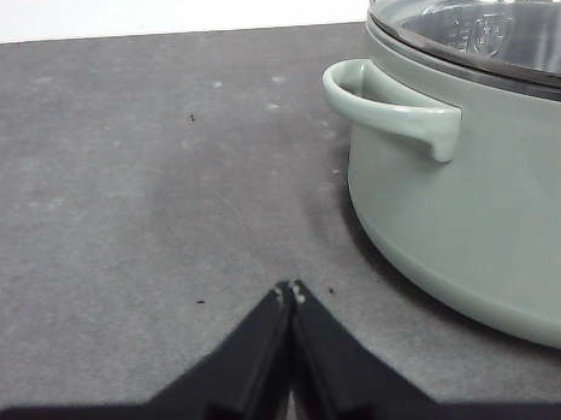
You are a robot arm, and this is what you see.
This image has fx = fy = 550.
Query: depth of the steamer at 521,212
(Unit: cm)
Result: The steamer at 521,212 appears at a camera distance of 22.0 cm.
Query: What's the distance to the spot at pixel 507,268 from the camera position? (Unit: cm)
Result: From the viewpoint of this photo, the spot at pixel 507,268 is 23.6 cm away.
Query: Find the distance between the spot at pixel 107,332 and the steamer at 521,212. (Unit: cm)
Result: The direct distance between the spot at pixel 107,332 and the steamer at 521,212 works out to 21.1 cm.
